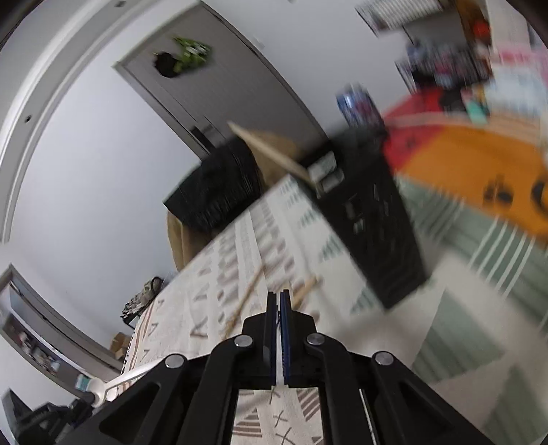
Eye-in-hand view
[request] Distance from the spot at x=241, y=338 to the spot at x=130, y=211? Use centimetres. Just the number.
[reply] 189.6
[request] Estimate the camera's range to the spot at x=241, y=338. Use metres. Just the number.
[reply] 0.076
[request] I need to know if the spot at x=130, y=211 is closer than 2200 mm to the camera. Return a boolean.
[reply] True
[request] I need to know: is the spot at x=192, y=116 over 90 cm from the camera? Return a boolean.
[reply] True
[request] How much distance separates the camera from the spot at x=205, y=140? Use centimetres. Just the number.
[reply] 153.6
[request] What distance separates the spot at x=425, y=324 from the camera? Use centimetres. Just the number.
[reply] 12.2
